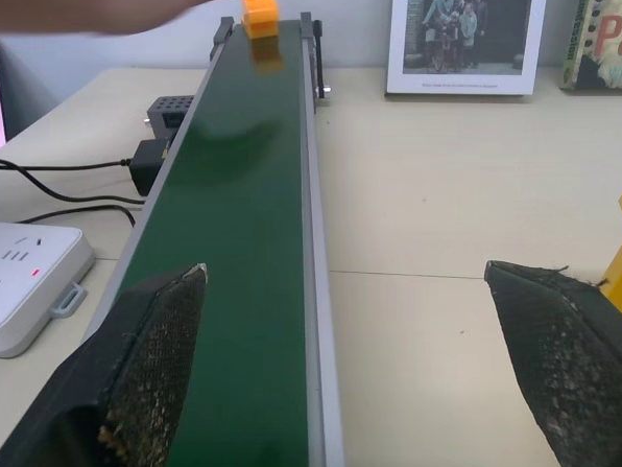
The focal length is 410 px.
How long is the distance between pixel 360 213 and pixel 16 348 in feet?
0.79

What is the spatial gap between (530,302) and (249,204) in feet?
0.54

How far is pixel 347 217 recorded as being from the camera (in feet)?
1.04

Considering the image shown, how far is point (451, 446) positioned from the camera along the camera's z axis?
183 millimetres

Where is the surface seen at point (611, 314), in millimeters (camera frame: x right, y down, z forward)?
(49, 13, 67)

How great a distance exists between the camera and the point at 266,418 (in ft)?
0.43

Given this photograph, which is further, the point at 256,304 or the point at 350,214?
the point at 350,214

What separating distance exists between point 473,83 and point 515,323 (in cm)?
44.7

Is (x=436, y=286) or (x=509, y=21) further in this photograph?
(x=509, y=21)

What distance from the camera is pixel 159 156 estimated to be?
35.5cm

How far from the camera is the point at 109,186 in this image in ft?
1.23

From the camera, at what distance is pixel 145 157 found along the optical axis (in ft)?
1.16

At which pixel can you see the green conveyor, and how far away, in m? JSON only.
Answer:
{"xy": [236, 248], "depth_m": 0.197}

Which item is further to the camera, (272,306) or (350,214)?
(350,214)

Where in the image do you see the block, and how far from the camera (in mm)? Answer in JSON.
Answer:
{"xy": [259, 10], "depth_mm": 467}

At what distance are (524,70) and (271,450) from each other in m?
0.48

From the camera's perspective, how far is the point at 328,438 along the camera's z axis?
12.5 cm

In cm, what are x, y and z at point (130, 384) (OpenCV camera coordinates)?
(-2.7, 2.3, 6.1)

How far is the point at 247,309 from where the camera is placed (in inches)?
6.56
